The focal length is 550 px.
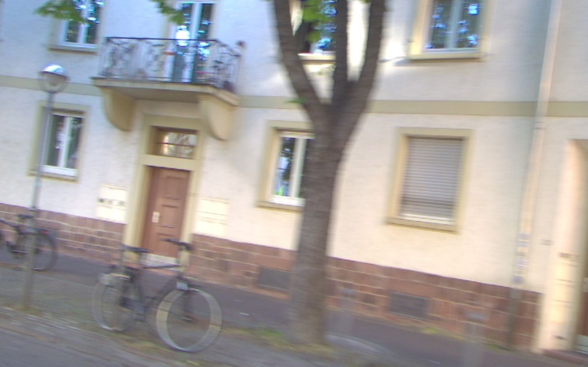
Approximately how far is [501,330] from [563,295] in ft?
3.69

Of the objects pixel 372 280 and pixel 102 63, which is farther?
pixel 102 63

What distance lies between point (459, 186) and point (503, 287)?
1.91 metres

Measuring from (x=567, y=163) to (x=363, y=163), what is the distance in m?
3.76

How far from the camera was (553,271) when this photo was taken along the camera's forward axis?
8341 mm

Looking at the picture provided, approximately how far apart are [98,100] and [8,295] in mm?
6726

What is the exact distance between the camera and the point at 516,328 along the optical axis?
845 cm

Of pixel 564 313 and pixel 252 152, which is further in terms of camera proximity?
pixel 252 152

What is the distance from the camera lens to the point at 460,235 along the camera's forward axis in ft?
30.7

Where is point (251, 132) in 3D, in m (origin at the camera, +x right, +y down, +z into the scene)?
(-0.87, -1.05, 12.23)

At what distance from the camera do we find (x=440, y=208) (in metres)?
9.84

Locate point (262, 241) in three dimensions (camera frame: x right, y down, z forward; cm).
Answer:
(-64, 117, 1171)

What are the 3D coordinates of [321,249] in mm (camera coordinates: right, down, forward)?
(355, 793, 6897)

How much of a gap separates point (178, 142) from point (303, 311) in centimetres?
851

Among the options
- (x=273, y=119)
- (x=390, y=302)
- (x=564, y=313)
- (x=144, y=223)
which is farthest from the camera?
(x=144, y=223)

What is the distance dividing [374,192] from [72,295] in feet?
17.6

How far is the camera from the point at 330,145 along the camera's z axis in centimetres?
688

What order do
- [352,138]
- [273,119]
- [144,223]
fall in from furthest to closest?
1. [144,223]
2. [273,119]
3. [352,138]

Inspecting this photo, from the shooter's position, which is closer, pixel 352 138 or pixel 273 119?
pixel 352 138

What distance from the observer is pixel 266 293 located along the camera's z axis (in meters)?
11.4

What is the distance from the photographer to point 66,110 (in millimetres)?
14441

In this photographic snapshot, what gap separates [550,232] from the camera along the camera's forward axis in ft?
27.8

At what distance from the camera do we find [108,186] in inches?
541
